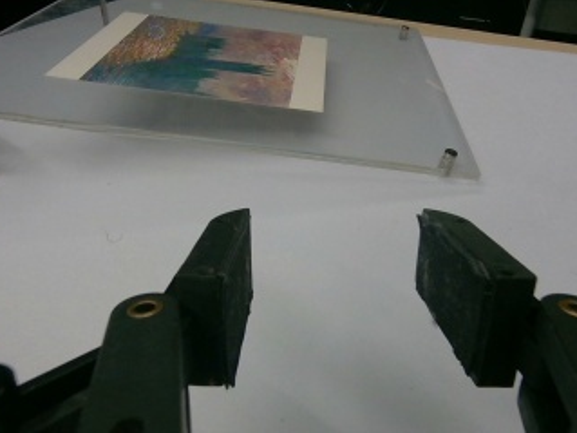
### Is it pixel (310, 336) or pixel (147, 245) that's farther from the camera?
pixel (147, 245)

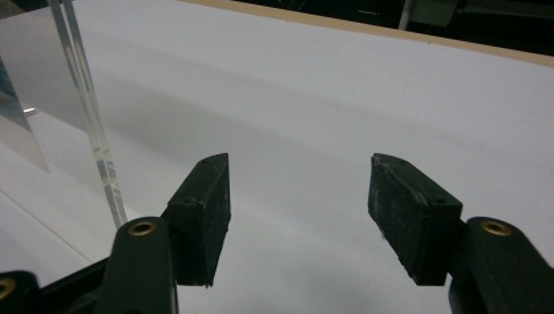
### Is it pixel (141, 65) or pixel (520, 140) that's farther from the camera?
pixel (141, 65)

